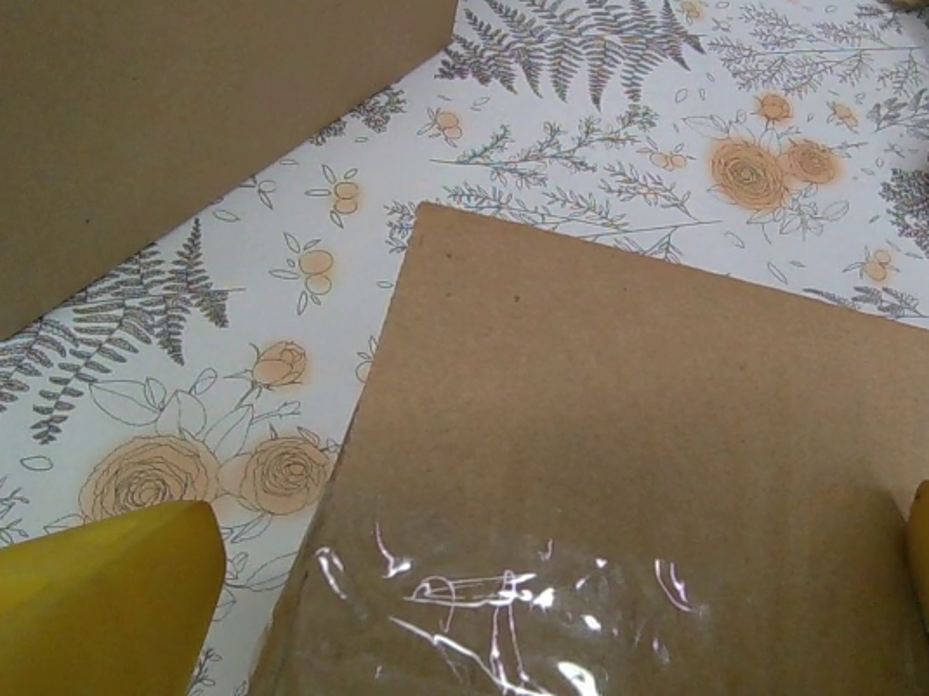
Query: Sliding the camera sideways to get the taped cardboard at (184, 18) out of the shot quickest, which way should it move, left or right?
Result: Right.
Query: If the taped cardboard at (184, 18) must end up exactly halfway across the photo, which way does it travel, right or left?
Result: Right.
